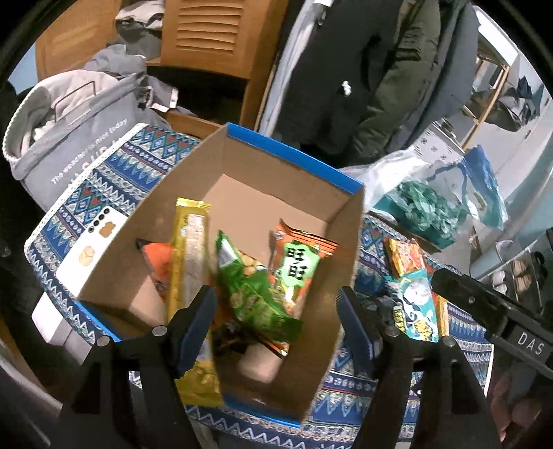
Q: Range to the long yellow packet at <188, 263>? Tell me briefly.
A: Estimated at 17.0 centimetres.
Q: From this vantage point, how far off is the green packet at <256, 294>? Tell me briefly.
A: Around 19.6 centimetres.
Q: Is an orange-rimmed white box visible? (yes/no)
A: no
